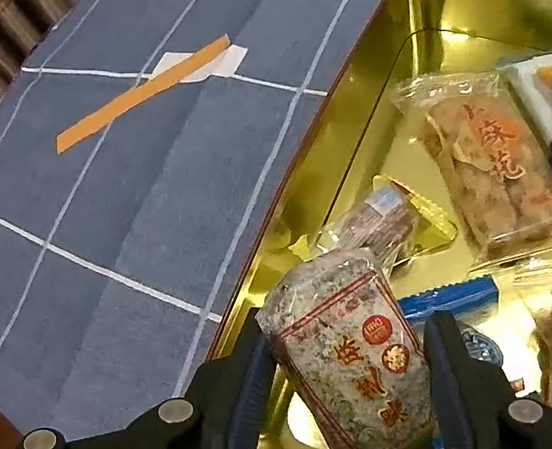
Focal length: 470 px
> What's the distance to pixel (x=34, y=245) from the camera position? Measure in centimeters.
26.3
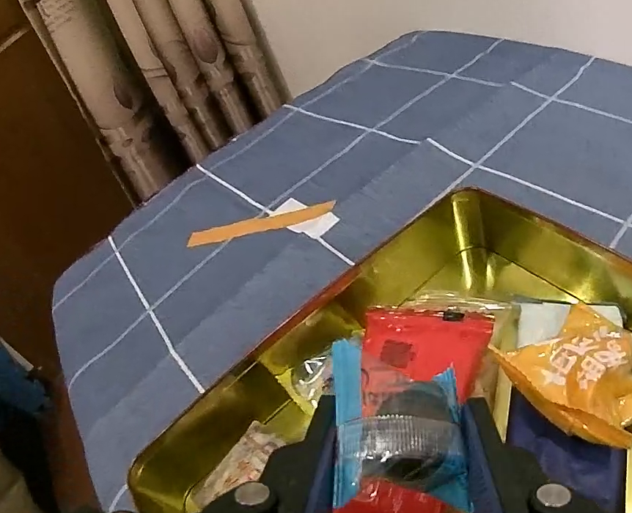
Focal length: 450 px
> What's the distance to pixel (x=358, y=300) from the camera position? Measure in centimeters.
22.7
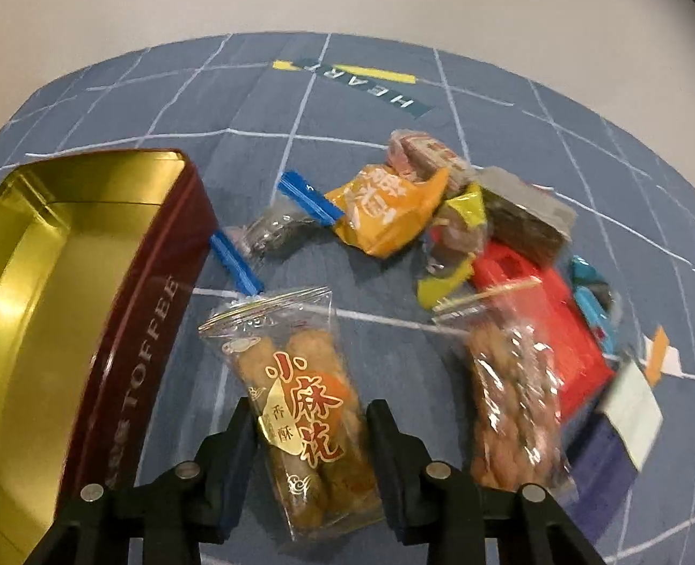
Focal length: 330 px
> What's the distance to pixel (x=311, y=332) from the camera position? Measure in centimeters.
12.0
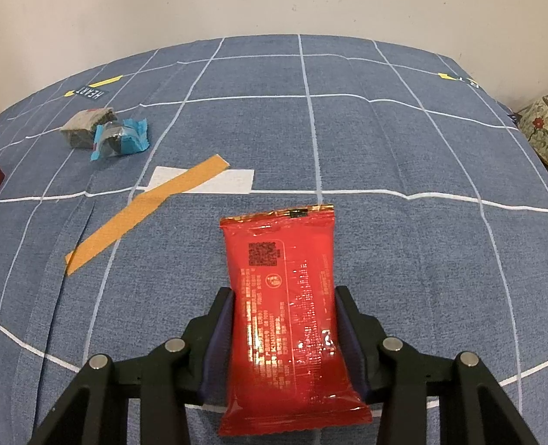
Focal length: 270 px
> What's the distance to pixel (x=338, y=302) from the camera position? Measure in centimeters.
10.0
